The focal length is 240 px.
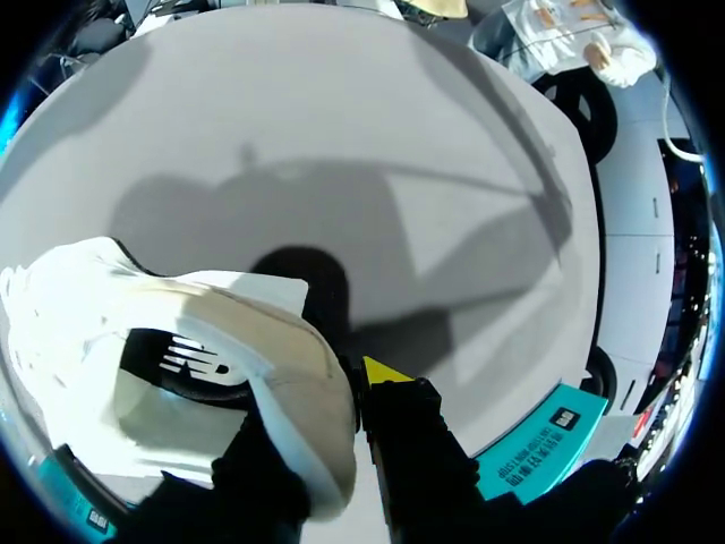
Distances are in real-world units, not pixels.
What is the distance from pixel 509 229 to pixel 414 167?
5.36 inches

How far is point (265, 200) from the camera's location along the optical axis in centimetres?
14.8

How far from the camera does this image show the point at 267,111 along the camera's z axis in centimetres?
14.2

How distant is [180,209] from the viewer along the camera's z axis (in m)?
0.128

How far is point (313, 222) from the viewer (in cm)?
15.9

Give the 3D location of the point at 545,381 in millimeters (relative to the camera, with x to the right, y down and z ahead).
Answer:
(343, 198, 295)

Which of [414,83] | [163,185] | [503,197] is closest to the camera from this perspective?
[163,185]

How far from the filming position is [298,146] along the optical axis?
152 mm

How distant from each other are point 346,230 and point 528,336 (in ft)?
0.918

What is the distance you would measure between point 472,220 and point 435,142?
0.267 ft

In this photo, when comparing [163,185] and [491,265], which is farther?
[491,265]

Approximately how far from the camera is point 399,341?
18.5 centimetres

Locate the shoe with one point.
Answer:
(216, 363)

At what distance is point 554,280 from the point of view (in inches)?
10.74

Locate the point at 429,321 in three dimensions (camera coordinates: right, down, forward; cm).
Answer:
(6.3, 4.2, 19.4)

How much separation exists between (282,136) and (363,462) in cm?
29.7

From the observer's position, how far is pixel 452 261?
0.198 meters

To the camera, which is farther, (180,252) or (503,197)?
(503,197)
